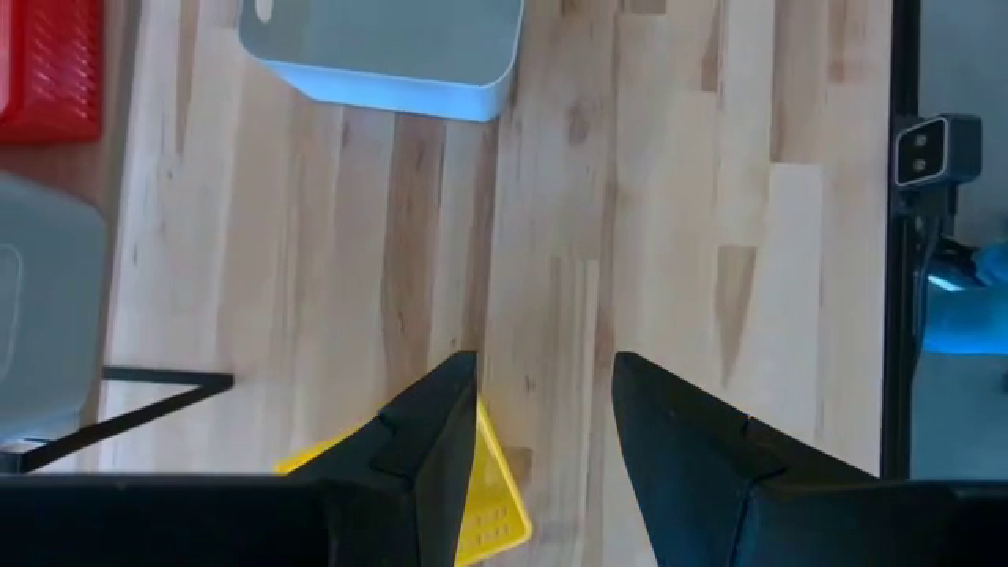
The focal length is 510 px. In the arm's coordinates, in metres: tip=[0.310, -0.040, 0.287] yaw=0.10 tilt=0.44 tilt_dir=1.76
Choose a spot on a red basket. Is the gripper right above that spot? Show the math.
Red basket: pixel (51, 29)
Going straight down, the gripper lands at: (538, 344)
Gap right in the picture ≈ -0.236 m
Gap up in the picture ≈ 0.158 m
Picture right, in the arm's axes = (cos(yaw), sin(yaw)) = (cos(0.10), sin(0.10)) = (0.995, 0.100)
Picture up, in the arm's axes = (-sin(yaw), cos(yaw)) = (-0.100, 0.995)
Move = gap right * picture right + gap up * picture up = -0.236 * (0.995, 0.100) + 0.158 * (-0.100, 0.995) = (-0.251, 0.134) m
Target = tip + move = (0.310, -0.040) + (-0.251, 0.134) = (0.059, 0.094) m
Length of the move = sqrt((-0.251)^2 + 0.134^2) = 0.285 m
Lined up (within 0.02 m)? 0.285 >= 0.02, so no
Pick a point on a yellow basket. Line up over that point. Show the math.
Yellow basket: pixel (495, 518)
Going straight down, the gripper lands at: (538, 344)
Gap right in the picture ≈ -0.034 m
Gap up in the picture ≈ -0.131 m
Picture right, in the arm's axes = (cos(yaw), sin(yaw)) = (cos(0.10), sin(0.10)) = (0.995, 0.100)
Picture up, in the arm's axes = (-sin(yaw), cos(yaw)) = (-0.100, 0.995)
Move = gap right * picture right + gap up * picture up = -0.034 * (0.995, 0.100) + (-0.131) * (-0.100, 0.995) = (-0.021, -0.134) m
Target = tip + move = (0.310, -0.040) + (-0.021, -0.134) = (0.289, -0.174) m
Length of the move = sqrt((-0.021)^2 + (-0.134)^2) = 0.136 m
Lined up already (within 0.02 m)? 0.136 >= 0.02, so no
